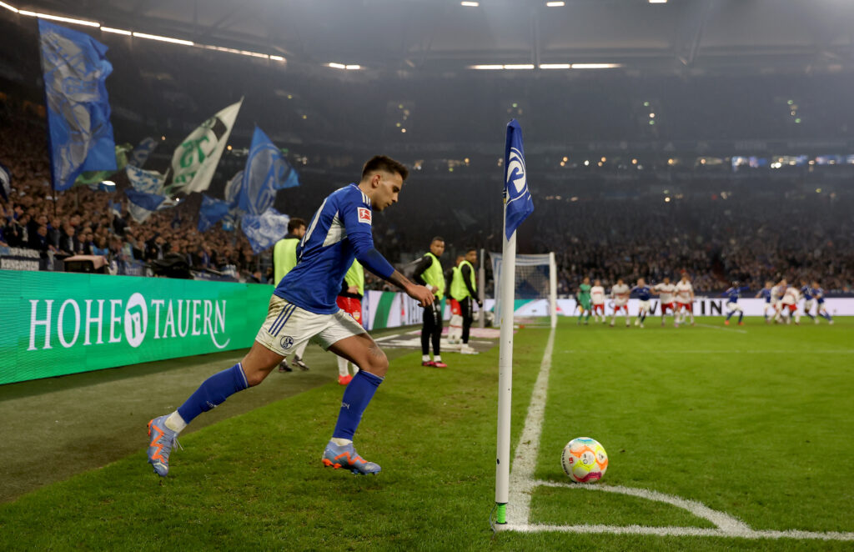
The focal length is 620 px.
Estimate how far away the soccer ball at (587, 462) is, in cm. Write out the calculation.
Edge pixels: (561, 460), (608, 460)
True size ≈ 28.2 cm
Size in the image = 608 - 561 = 47 px
Distance = focal length × true size / size in the image = 620 × 28.2 / 47 = 372.0 cm
